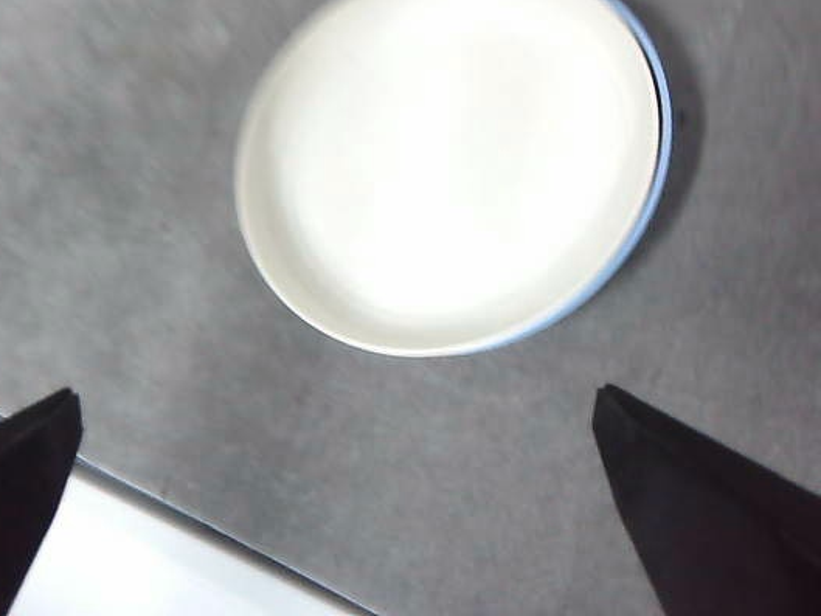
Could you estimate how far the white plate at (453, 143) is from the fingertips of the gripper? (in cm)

25.1 cm

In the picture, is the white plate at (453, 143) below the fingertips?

no

